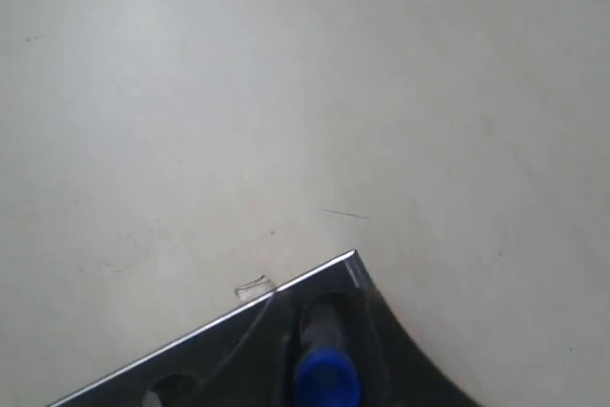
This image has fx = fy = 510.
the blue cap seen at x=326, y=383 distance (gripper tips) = 3 cm
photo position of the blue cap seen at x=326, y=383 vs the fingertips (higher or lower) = lower
